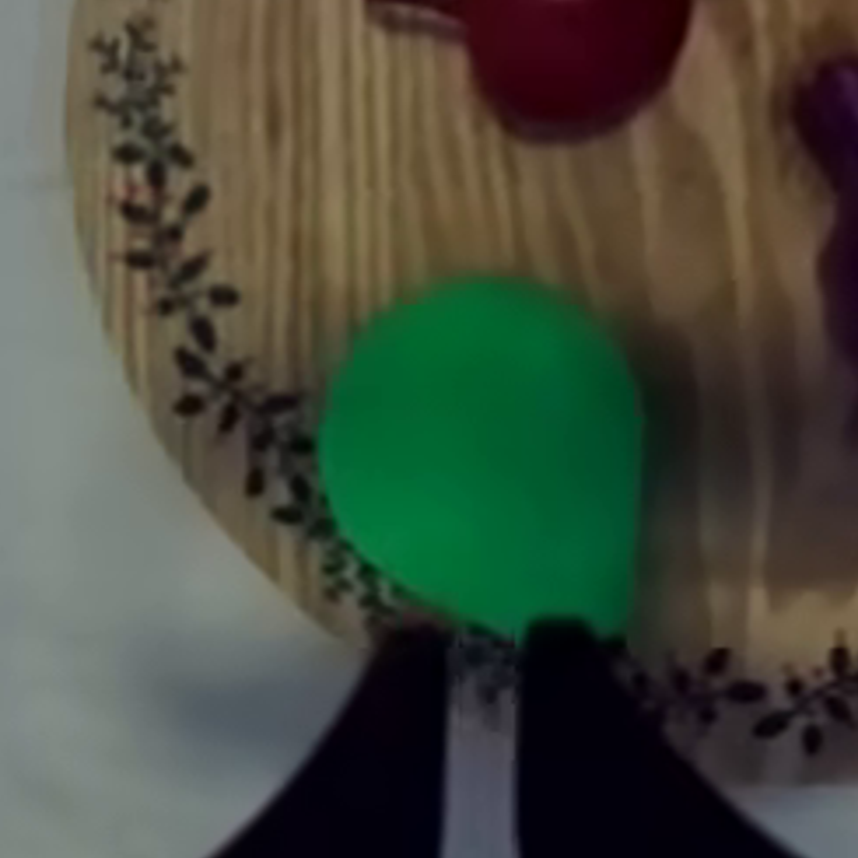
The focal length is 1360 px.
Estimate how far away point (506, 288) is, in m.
0.270
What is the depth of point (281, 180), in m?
0.312
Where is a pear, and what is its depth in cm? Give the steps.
Location: (485, 453)
Opposite edges: (479, 278), (479, 628)
Span in the image = 628 - 278 = 350 px
Actual span: about 7.3 cm
Depth = focal length * actual span / span in the image = 1360 * 7.3 / 350 = 28.4 cm
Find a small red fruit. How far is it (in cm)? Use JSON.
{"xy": [572, 8], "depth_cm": 25.3}
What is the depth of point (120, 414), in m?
0.338
